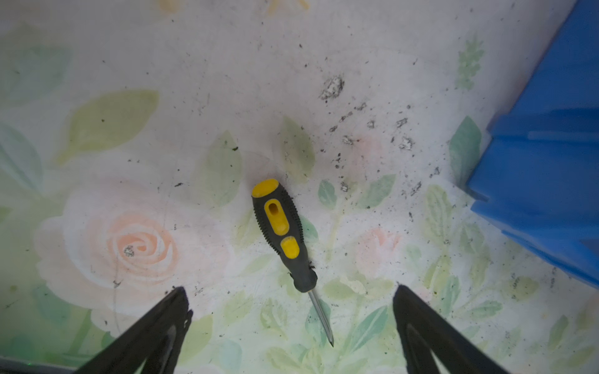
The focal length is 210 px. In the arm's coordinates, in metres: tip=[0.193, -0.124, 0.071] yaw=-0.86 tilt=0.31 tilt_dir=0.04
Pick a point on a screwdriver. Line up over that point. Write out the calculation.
Screwdriver: pixel (275, 211)
Spot straight below the gripper: (278, 250)
Gap right in the picture ≈ -0.001 m
Gap up in the picture ≈ 0.026 m
Picture right, in the arm's axes = (cos(yaw), sin(yaw)) = (cos(-0.86), sin(-0.86)) = (0.652, -0.758)
Picture up, in the arm's axes = (-sin(yaw), cos(yaw)) = (0.758, 0.652)
Move = gap right · picture right + gap up · picture up = -0.001 · (0.652, -0.758) + 0.026 · (0.758, 0.652) = (0.019, 0.018) m
Target = tip + move = (0.193, -0.124) + (0.019, 0.018) = (0.212, -0.106) m
Length of the move = √(0.019² + 0.018²) = 0.026 m
Already lined up (within 0.02 m)? 0.026 ≥ 0.02, so no
